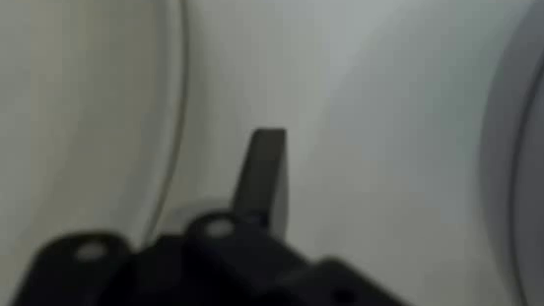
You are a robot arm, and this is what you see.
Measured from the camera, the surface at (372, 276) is 25.1 cm away.
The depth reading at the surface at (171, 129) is 17.0 cm.
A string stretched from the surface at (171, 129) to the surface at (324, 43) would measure 7.6 cm.
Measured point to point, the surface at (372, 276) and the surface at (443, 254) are 2.6 cm apart.
